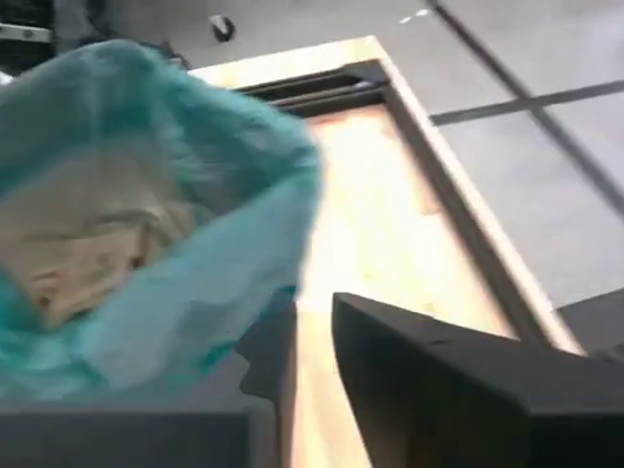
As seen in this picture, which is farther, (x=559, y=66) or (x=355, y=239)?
(x=559, y=66)

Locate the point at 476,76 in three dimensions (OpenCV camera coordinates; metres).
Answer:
(0.743, -0.721, 1.994)

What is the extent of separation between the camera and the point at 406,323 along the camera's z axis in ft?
0.250

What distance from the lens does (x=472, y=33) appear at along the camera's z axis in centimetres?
224.9

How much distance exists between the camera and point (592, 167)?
1.580m

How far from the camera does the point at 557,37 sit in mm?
2161

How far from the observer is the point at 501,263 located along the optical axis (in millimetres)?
409

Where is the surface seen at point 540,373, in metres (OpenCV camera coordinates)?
(0.027, 0.017, 0.053)

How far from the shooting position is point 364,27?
7.765ft

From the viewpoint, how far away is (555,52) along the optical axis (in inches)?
81.84

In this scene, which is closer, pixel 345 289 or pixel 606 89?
pixel 345 289

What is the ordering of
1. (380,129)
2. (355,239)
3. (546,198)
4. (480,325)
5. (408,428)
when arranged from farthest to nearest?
1. (546,198)
2. (380,129)
3. (355,239)
4. (480,325)
5. (408,428)

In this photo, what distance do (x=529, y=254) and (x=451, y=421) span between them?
1446mm

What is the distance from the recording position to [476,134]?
5.677 feet

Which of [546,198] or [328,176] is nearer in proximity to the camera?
[328,176]

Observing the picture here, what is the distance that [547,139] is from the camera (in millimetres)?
1689

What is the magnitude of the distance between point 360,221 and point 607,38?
90.85 inches

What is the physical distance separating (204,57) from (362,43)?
5.896 ft

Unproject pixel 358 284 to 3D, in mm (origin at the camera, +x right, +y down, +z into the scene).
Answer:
(44, 50, 422)

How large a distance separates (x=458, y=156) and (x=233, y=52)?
1358 millimetres

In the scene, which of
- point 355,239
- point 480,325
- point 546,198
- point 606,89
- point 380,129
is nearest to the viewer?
point 480,325

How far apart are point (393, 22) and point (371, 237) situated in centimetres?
228.1

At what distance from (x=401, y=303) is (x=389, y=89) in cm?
32.5
